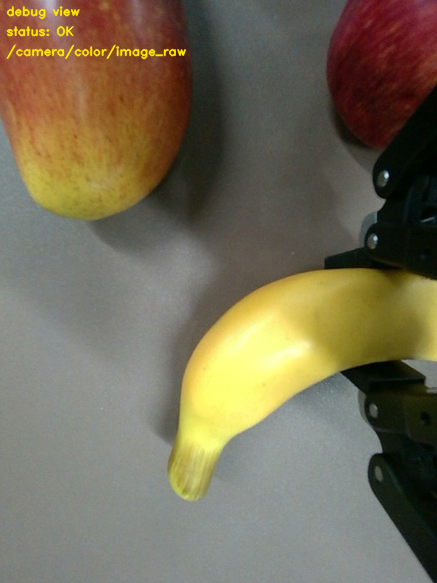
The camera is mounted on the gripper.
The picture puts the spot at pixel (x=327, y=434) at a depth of 16.9cm.
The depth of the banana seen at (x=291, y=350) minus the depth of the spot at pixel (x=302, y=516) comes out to -5.8cm.
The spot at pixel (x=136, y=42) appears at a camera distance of 9.4cm.
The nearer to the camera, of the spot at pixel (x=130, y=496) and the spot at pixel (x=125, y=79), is the spot at pixel (x=125, y=79).
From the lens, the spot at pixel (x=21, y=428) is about 15.2cm away.
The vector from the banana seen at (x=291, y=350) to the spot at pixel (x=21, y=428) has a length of 12.3cm.
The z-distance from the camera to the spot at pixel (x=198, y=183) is 14.9cm.
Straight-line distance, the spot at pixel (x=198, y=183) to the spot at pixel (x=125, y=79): 5.7cm.
